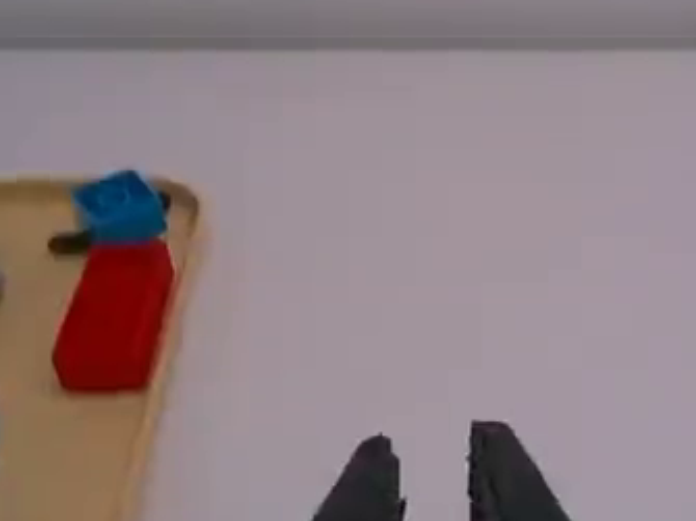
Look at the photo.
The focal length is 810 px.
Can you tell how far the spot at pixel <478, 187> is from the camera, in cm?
42.2 cm

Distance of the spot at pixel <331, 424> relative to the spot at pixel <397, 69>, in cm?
28.1 cm

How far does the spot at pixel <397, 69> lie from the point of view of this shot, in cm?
52.3 cm

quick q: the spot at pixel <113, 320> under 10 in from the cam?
No

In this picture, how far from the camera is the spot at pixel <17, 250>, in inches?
15.7 in

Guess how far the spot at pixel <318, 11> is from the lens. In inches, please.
21.9 in

